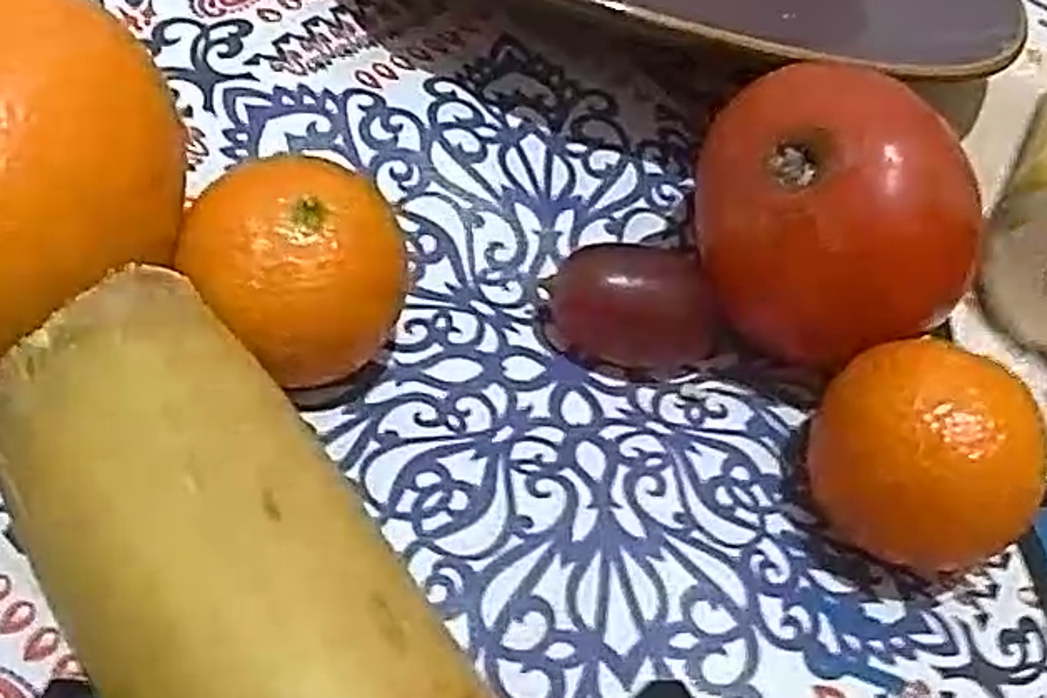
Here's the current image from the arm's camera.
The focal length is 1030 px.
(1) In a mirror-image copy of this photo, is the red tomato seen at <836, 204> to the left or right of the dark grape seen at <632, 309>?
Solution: left
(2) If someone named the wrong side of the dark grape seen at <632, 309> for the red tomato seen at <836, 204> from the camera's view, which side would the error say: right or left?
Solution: left
